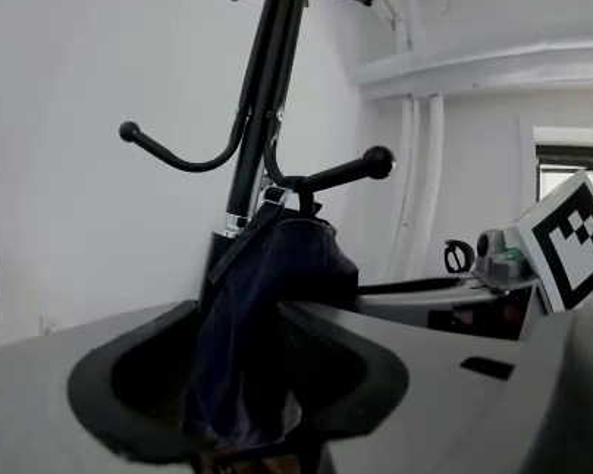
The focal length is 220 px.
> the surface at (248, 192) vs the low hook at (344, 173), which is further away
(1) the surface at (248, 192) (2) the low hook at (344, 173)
(1) the surface at (248, 192)
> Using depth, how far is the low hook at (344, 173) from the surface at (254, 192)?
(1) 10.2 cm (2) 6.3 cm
(1) 10.2 cm
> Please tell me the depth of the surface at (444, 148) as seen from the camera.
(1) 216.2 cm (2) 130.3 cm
(2) 130.3 cm
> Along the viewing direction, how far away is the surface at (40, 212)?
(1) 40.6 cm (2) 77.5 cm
(1) 40.6 cm
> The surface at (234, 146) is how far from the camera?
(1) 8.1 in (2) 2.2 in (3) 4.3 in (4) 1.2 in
(1) 8.1 in
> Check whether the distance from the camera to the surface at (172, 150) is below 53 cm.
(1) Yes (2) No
(2) No
